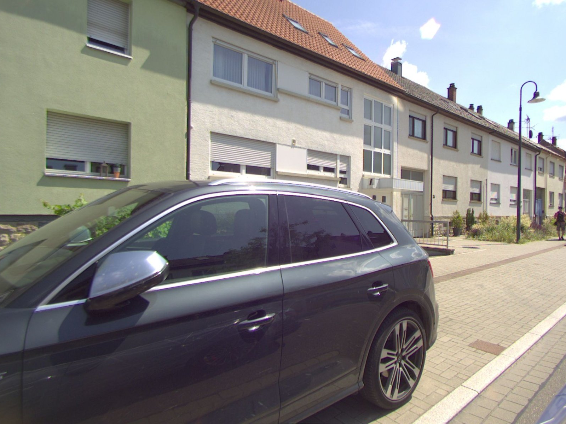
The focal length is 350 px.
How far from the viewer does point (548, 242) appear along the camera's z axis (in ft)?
51.7

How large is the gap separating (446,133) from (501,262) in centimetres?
1244

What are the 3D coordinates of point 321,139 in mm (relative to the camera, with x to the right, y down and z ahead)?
(1466, -2629, 13181)

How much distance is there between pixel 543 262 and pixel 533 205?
24.5 meters

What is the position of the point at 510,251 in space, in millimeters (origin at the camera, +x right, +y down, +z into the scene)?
(8127, 1340, 12239)

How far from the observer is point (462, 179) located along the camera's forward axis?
20.7m

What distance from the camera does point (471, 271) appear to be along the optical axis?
799cm

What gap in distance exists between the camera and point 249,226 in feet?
6.85

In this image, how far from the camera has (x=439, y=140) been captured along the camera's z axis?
18.9 meters

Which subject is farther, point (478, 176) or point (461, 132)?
point (478, 176)

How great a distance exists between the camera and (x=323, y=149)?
13226 millimetres

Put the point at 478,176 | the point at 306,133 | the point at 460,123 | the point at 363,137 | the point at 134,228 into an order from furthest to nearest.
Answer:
the point at 478,176
the point at 460,123
the point at 363,137
the point at 306,133
the point at 134,228

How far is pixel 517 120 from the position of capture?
37.2 meters

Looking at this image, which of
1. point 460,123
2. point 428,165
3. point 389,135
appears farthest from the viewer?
point 460,123

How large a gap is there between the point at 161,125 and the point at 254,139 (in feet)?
10.0

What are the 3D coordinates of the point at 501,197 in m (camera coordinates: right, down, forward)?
(15.70, -0.98, 24.70)

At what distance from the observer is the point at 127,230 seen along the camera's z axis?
1.59 metres

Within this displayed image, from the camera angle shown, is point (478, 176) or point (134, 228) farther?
point (478, 176)

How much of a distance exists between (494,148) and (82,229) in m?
27.2

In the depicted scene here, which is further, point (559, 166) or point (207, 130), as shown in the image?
point (559, 166)

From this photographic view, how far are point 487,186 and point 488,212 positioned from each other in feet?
8.06

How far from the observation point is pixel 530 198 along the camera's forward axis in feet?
94.8

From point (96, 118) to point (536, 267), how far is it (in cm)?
1155
